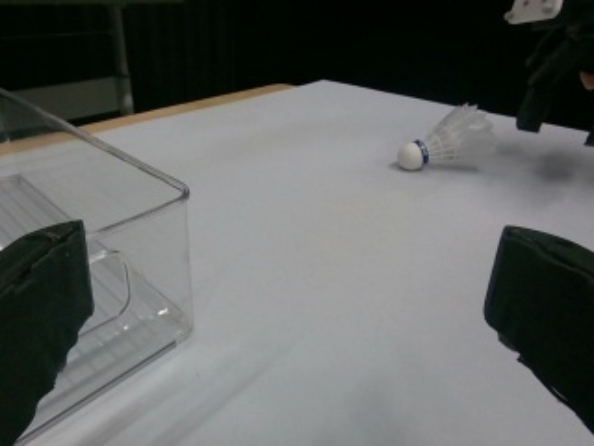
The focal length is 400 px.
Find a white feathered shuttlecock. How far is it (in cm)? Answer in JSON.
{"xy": [463, 138], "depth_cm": 37.7}
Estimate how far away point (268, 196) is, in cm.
33.5
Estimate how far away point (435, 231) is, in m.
0.294
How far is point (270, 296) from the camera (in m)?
0.229
